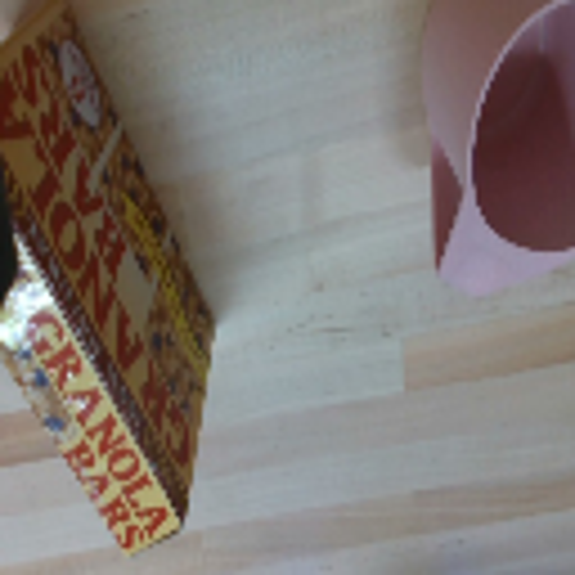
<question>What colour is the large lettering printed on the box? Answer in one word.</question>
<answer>Red</answer>
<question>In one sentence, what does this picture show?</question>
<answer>It shows a box of granola bars and a pink open container on a light wooden surface.</answer>
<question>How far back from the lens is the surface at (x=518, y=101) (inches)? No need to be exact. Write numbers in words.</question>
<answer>Eleven inches.</answer>
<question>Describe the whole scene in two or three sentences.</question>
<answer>A yellow and brown box of granola bars with red lettering is on the left, at an angle. A pink, hollow container with a rounded opening is at the upper right, partly cut off by the edge of the photo. Both are over a pale wooden surface made of strips in slightly different shades.</answer>
